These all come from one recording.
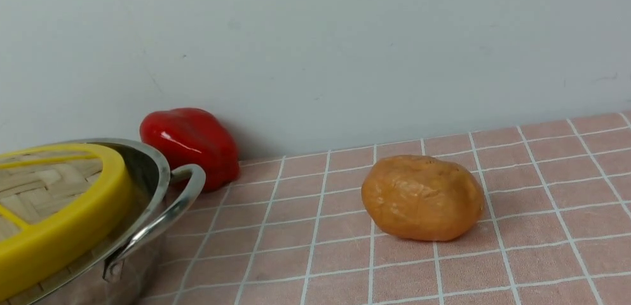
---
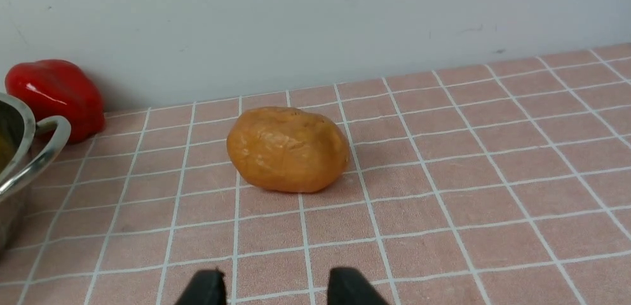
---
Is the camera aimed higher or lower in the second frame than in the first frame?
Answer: lower
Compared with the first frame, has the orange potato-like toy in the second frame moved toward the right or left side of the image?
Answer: left
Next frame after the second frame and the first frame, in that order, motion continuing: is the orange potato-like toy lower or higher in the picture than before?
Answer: lower
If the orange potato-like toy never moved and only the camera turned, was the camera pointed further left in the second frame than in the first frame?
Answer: no
